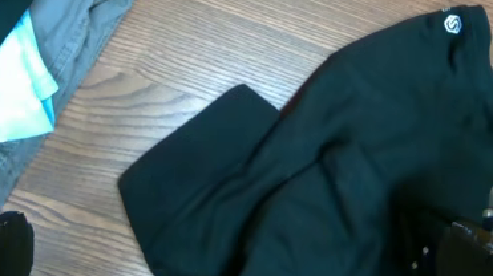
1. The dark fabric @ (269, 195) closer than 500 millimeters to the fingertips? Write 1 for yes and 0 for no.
1
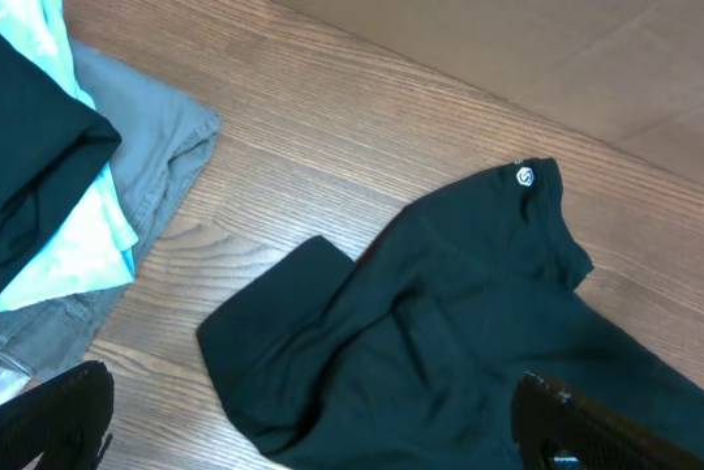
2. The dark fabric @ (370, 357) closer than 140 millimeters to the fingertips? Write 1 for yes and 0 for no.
0
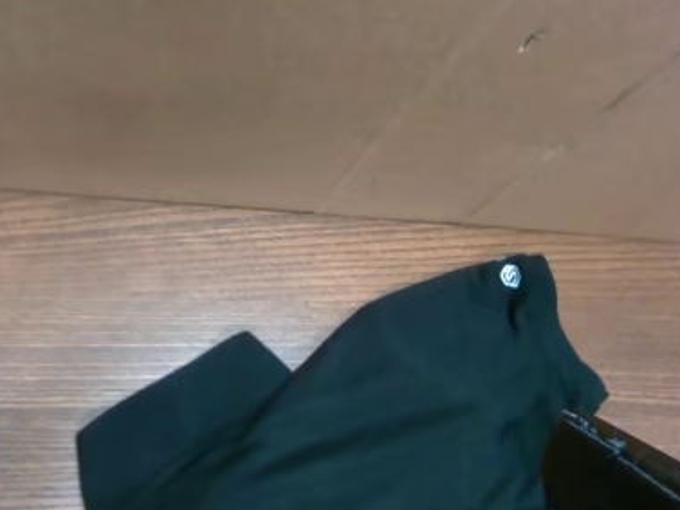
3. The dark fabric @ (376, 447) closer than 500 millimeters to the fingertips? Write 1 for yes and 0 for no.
1
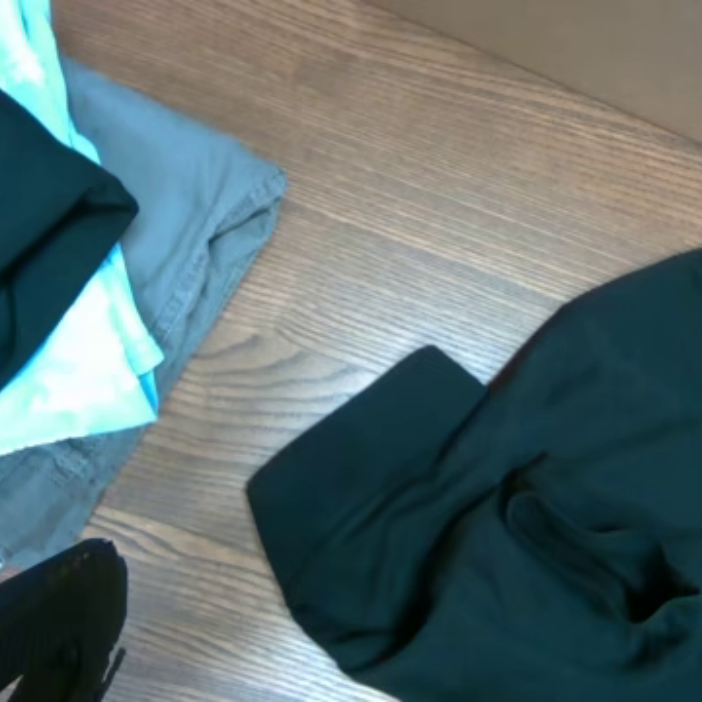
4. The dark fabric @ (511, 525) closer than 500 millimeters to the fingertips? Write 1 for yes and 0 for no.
1
